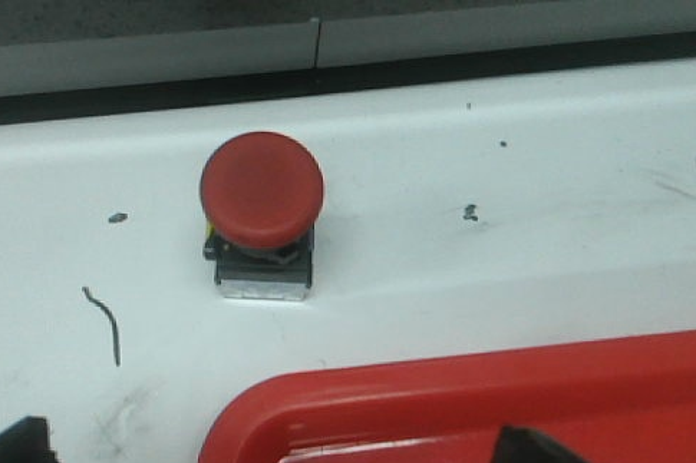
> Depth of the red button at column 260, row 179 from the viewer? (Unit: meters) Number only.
0.216
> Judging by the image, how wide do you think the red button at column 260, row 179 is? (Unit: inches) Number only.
1.5
